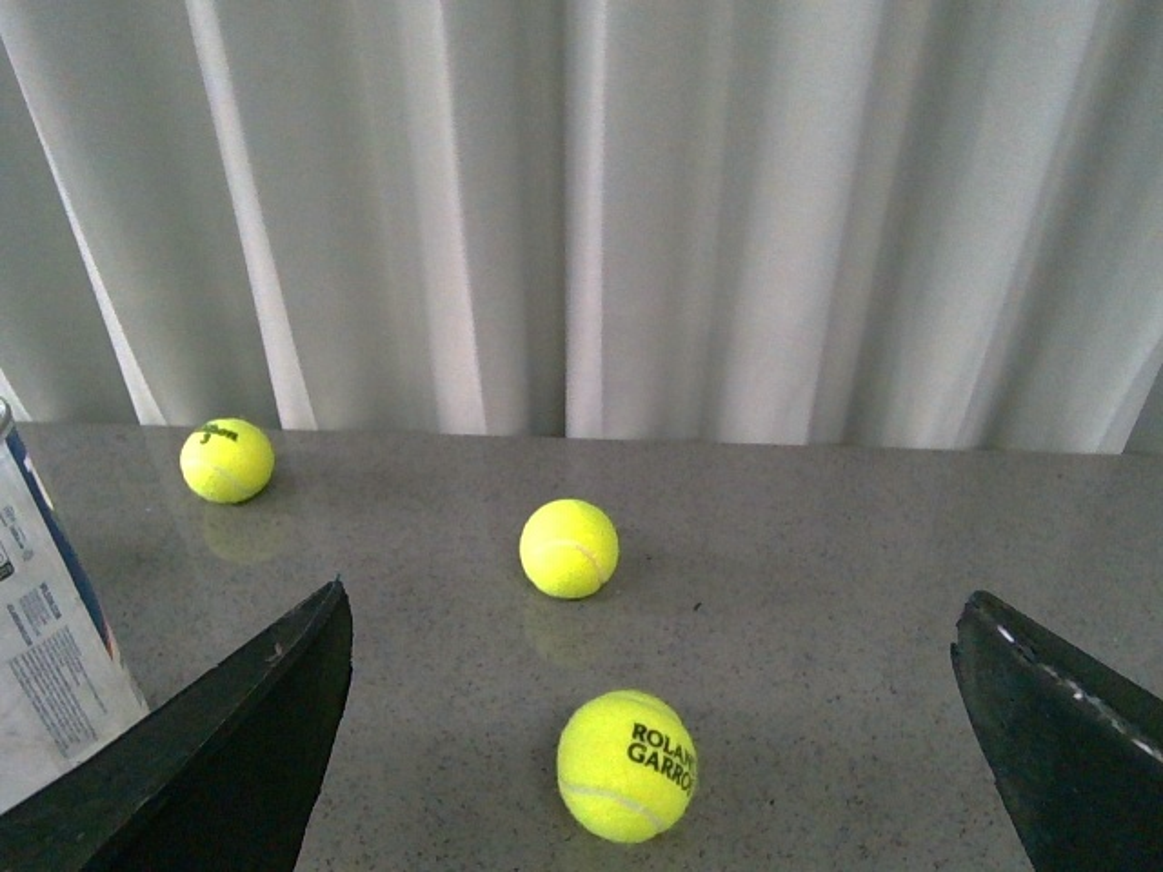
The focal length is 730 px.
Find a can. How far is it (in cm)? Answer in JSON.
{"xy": [69, 694], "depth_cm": 30.8}
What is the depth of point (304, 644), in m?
0.084
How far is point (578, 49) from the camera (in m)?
0.525
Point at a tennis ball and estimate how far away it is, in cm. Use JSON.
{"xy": [627, 763], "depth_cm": 32.6}
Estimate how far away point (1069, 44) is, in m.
0.509
